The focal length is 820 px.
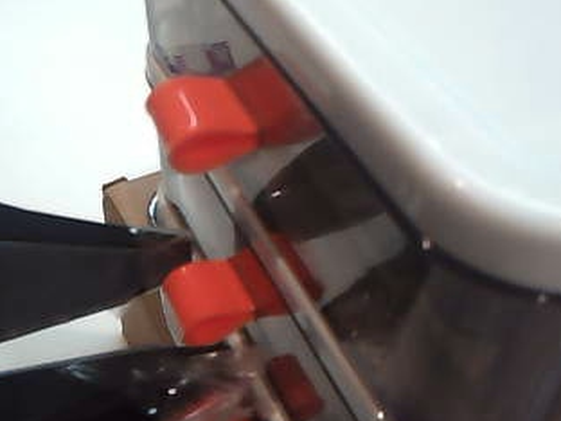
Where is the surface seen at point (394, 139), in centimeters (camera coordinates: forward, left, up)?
(10.0, -1.4, 0.9)

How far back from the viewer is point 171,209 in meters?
0.226

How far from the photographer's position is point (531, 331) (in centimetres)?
10.1

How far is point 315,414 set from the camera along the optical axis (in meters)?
0.168

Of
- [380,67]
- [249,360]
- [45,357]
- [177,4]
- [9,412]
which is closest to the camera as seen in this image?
[380,67]

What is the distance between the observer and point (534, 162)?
9.5 cm

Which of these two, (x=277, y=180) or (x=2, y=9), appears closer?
(x=277, y=180)

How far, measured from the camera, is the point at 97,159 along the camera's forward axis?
45.0 centimetres

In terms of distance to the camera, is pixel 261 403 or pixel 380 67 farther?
pixel 261 403

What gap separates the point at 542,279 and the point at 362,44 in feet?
0.124

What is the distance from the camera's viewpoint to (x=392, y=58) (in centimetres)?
10.8

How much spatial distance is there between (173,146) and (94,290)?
57 mm

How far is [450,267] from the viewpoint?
101mm

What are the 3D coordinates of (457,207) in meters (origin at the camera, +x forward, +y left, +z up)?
(0.094, -0.020, 0.000)

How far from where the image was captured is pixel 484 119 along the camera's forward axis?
0.100 metres

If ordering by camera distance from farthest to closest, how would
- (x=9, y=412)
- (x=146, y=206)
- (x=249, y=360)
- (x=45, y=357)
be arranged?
1. (x=45, y=357)
2. (x=146, y=206)
3. (x=249, y=360)
4. (x=9, y=412)

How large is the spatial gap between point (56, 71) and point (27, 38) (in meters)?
0.045

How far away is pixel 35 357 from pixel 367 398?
259 mm

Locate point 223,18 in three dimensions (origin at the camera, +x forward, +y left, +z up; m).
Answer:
(0.140, 0.010, 0.033)

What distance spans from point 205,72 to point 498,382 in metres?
0.083

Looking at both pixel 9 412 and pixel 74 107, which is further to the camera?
pixel 74 107

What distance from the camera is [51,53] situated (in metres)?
0.519

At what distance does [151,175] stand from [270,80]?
0.188 metres
